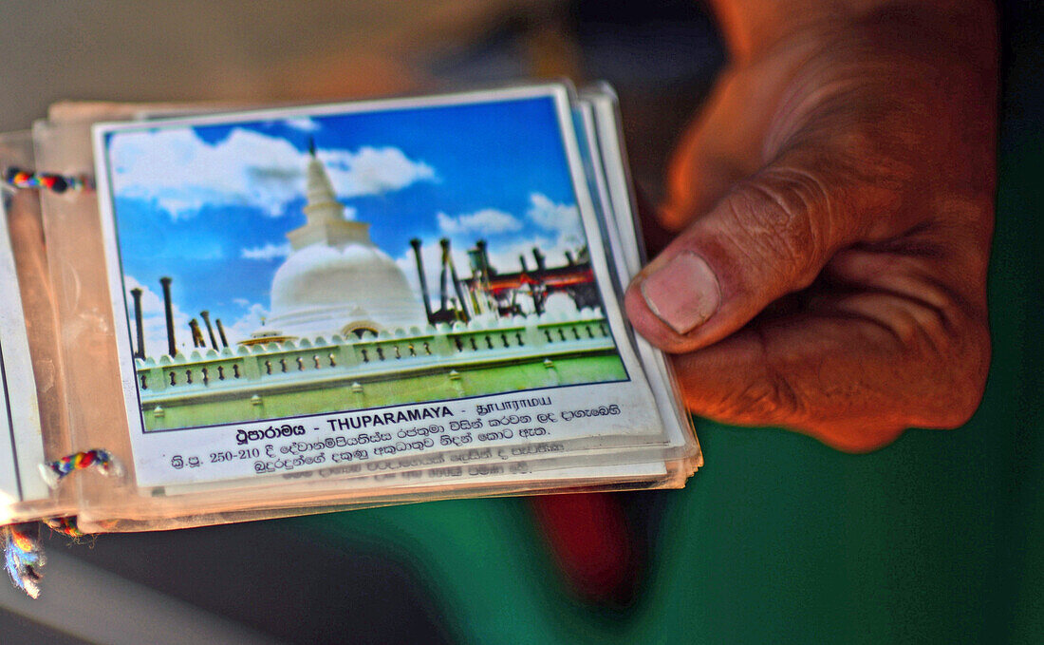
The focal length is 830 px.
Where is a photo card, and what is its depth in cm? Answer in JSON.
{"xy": [362, 284], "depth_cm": 17.3}
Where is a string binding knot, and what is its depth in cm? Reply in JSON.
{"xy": [81, 464], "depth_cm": 14.8}
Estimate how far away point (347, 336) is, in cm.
16.5
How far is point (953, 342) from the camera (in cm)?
19.1
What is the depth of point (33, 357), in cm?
15.8
